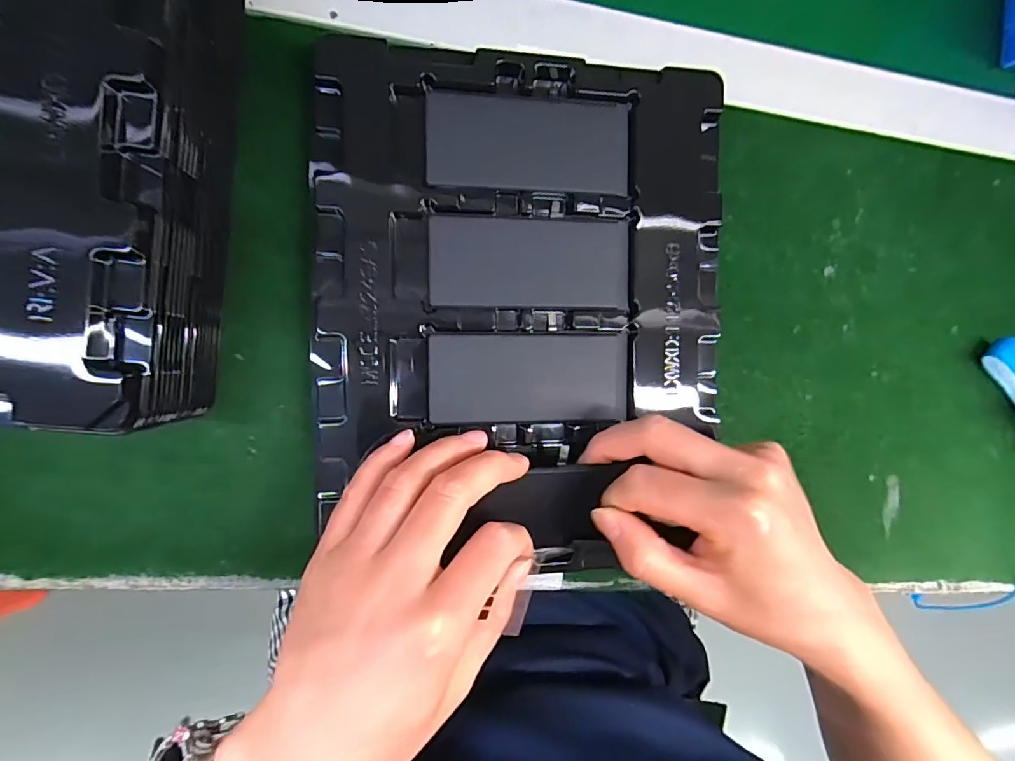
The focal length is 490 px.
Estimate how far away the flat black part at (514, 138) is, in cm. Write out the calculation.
Opposite edges: (425, 138), (628, 150)
True size ≈ 10.9 cm
Apparent size = √((628 − 425)² + (150 − 138)²) = 203 px
Depth = focal length × true size / apparent size = 490 × 10.9 / 203 = 26.3 cm
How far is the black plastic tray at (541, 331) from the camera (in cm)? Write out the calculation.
Opposite edges: (575, 58), (575, 566)
True size ≈ 27.1 cm
Apparent size = 566 − 58 = 508 px
Depth = focal length × true size / apparent size = 490 × 27.1 / 508 = 26.1 cm
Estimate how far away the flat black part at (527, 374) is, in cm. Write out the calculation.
Opposite edges: (427, 380), (627, 379)
True size ≈ 10.9 cm
Apparent size = √((627 − 427)² + (380 − 379)²) = 200 px
Depth = focal length × true size / apparent size = 490 × 10.9 / 200 = 26.7 cm
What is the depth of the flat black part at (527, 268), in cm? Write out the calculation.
Opposite edges: (428, 261), (628, 265)
True size ≈ 10.8 cm
Apparent size = √((628 − 428)² + (265 − 261)²) = 200 px
Depth = focal length × true size / apparent size = 490 × 10.8 / 200 = 26.5 cm
